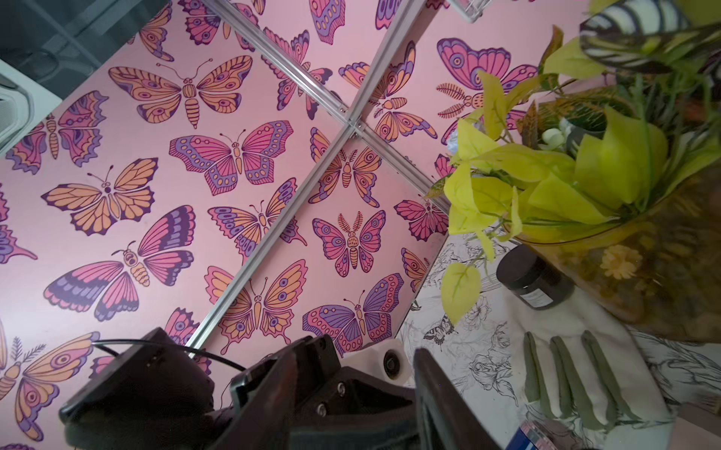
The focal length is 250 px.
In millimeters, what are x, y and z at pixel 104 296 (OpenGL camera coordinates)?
(-562, -159, -569)

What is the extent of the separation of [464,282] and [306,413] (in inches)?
5.35

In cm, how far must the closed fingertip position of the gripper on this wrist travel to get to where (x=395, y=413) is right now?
5.1

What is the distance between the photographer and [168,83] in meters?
0.64

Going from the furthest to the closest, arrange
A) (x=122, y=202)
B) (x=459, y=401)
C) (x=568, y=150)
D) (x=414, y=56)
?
(x=122, y=202) > (x=414, y=56) > (x=568, y=150) > (x=459, y=401)

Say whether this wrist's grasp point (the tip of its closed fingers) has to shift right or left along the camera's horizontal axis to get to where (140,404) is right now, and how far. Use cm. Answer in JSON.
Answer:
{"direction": "left", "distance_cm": 13.7}

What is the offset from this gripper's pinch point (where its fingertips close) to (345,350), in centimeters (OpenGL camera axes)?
(-2.3, -27.8, -59.4)

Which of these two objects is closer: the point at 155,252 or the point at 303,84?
the point at 155,252

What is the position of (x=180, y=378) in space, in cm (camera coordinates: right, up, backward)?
(-11.8, -10.0, -17.2)

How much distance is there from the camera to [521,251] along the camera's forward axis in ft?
1.22

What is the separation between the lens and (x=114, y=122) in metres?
0.60

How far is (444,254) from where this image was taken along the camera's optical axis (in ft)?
2.17

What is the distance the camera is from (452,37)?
409 millimetres

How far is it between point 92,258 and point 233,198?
1.056ft

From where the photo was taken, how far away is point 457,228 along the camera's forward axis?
0.796 ft

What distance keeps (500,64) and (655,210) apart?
0.30 metres

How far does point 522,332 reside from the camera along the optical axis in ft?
1.18

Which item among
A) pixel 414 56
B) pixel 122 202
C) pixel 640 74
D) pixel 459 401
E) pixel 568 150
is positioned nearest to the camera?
pixel 459 401

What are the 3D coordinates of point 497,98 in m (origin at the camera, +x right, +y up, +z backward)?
(0.138, 0.110, -0.243)

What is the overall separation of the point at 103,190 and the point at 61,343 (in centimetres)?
31.7

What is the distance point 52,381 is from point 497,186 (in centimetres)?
88.6

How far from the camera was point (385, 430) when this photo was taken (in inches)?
4.71

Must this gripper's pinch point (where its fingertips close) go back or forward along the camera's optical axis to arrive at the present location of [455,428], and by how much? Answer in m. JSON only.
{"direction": "back", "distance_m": 0.034}

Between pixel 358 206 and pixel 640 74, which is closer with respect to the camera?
pixel 640 74

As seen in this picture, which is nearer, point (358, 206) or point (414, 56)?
point (414, 56)

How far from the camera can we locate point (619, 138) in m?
0.19

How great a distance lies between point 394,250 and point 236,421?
0.70 metres
